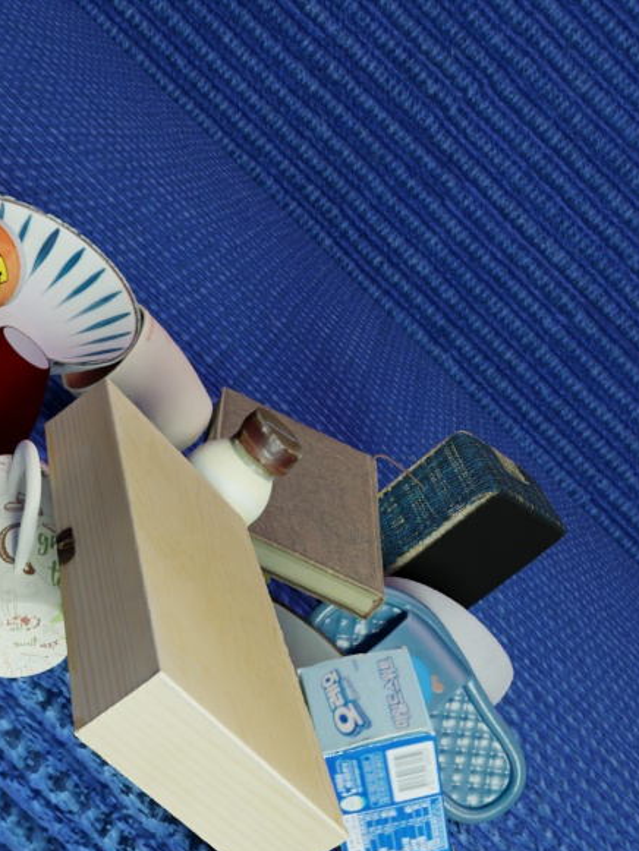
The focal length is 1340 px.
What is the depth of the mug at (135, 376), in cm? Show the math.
Endpoints: (63, 376), (213, 410)
True span ≈ 12.1 cm
Apparent span = √((213 - 63)² + (410 - 376)²) = 154 px
Distance = focal length · true span / apparent span = 1340 · 12.1 / 154 = 105.3 cm
